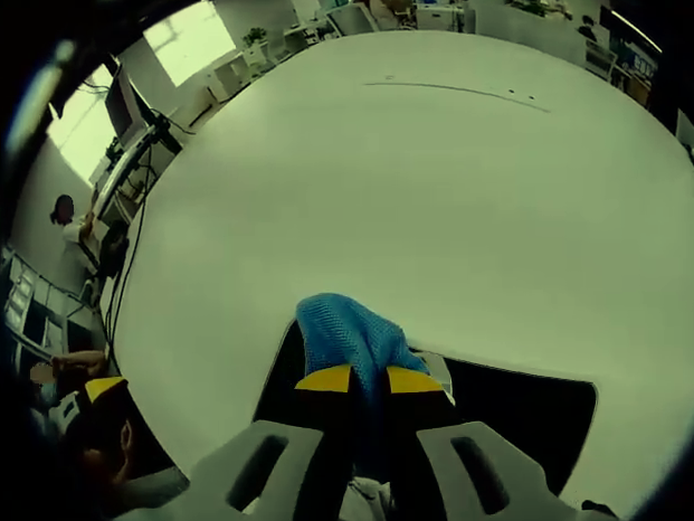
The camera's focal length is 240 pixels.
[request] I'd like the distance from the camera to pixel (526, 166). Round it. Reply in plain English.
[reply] About 0.17 meters.
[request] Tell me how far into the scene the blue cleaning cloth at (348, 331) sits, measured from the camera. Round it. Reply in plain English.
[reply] Approximately 0.11 meters.
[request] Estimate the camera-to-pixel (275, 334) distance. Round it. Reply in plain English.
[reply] I'd say 0.16 meters.
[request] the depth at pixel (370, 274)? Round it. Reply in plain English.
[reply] Its depth is about 0.16 meters.
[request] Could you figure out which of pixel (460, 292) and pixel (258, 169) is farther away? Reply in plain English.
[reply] Pixel (258, 169), by depth.
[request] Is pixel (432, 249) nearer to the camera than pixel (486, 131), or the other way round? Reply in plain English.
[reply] The closer one is pixel (432, 249).
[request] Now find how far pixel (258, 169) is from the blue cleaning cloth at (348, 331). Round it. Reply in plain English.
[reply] 0.24 meters
